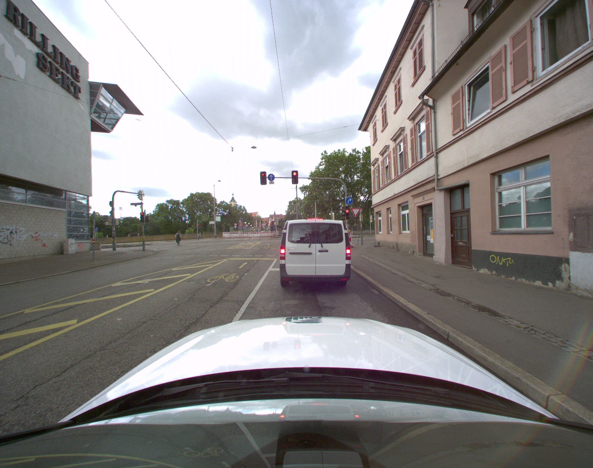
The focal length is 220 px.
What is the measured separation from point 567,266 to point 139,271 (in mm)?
13056

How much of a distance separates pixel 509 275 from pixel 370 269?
3.86 meters

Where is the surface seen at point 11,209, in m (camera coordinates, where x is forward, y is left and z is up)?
(13.00, 16.93, 1.32)

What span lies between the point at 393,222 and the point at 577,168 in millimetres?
10069

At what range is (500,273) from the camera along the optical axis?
653 centimetres

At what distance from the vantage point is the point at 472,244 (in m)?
7.62

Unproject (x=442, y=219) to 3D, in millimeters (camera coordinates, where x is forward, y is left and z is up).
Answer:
(9161, -5845, 516)

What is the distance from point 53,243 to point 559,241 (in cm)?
2584

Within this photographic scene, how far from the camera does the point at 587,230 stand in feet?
14.9

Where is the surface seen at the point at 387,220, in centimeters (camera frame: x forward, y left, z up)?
(1611, -633, 85)

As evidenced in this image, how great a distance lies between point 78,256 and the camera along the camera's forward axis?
49.5 feet

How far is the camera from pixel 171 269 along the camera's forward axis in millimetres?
9172

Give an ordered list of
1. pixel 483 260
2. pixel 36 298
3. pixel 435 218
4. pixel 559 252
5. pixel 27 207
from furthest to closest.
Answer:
pixel 27 207 → pixel 435 218 → pixel 483 260 → pixel 36 298 → pixel 559 252

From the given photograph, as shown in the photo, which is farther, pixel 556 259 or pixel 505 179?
pixel 505 179

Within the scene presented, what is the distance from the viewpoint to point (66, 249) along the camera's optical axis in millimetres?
16365

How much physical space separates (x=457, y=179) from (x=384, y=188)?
813 cm

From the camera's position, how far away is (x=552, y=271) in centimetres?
520

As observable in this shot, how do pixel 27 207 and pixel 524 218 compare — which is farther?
pixel 27 207

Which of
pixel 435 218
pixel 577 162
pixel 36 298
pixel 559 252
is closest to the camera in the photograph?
pixel 577 162

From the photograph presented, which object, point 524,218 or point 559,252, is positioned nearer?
point 559,252

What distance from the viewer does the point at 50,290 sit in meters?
6.35

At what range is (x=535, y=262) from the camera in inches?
218

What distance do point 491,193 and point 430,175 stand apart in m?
3.37
